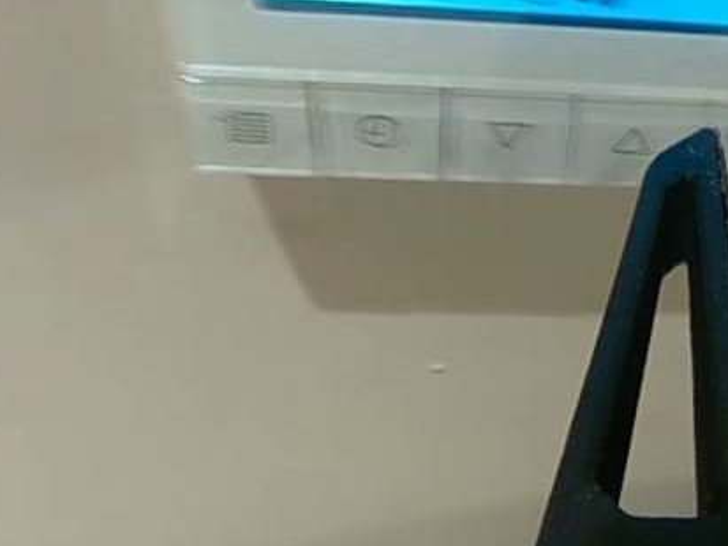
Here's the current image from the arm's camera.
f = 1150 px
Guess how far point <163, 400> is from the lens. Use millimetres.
roughly 220 mm
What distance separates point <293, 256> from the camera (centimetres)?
roughly 19 cm
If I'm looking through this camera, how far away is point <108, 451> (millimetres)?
roughly 232 mm
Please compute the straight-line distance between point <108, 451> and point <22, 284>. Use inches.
roughly 2 in
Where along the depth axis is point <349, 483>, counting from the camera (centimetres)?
roughly 23 cm
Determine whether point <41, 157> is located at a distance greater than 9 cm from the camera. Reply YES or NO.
YES
